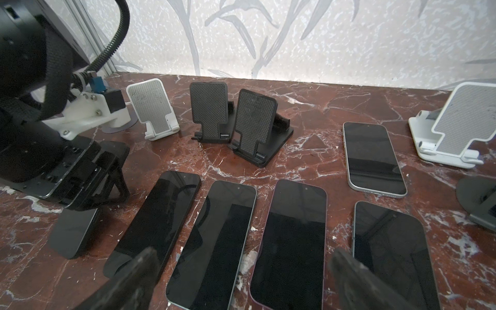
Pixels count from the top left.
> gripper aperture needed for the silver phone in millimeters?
about 78mm
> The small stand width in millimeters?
about 66mm
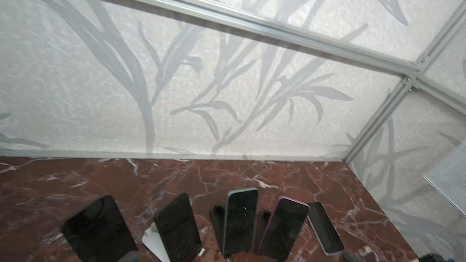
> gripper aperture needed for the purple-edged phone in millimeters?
about 74mm
